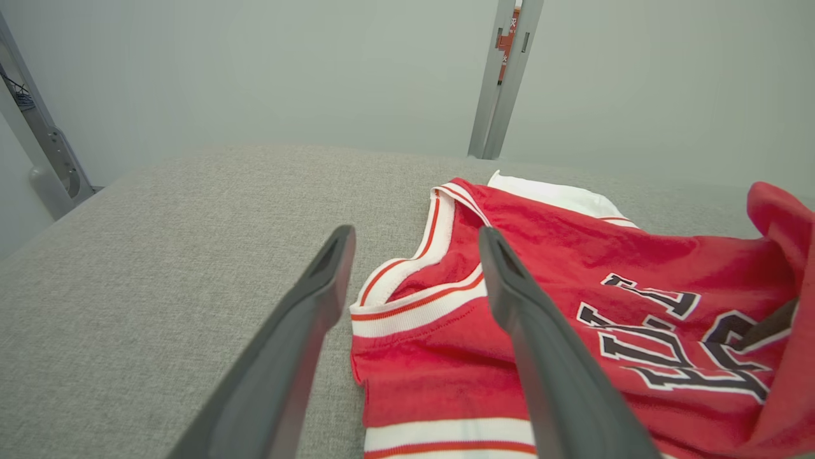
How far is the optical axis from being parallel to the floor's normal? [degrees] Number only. 51
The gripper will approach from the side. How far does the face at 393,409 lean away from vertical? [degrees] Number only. 70
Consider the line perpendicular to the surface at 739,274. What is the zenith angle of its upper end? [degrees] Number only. 29
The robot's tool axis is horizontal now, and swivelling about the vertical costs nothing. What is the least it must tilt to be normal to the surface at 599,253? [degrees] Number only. 49
